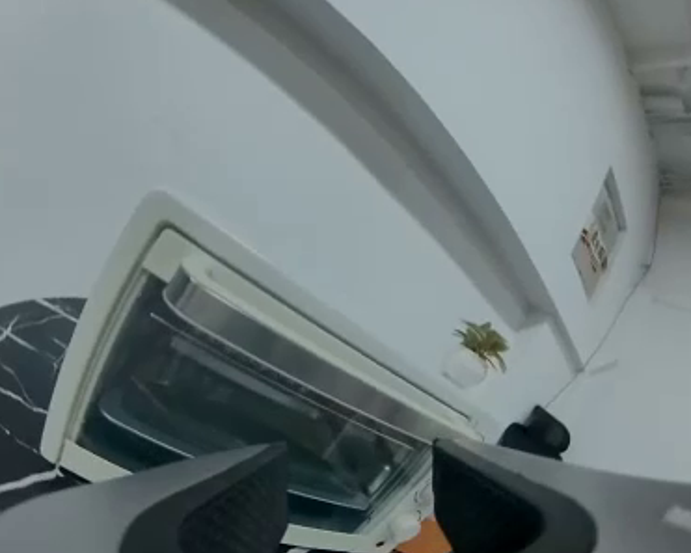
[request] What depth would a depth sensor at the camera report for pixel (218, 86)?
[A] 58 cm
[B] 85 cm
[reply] A
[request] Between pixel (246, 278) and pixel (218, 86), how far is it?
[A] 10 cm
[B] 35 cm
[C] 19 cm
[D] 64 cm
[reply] D
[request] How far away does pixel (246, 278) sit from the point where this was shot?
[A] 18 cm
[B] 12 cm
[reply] A
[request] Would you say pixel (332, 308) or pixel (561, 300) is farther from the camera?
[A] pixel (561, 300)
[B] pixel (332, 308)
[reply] A
